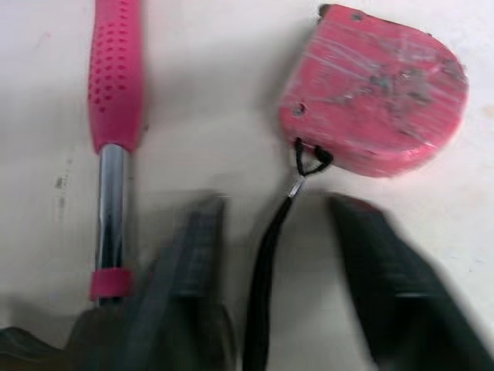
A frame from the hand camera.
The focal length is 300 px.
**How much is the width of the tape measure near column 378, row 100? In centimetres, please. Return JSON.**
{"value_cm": 5.7}

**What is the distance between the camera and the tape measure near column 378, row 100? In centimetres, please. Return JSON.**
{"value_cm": 10.0}

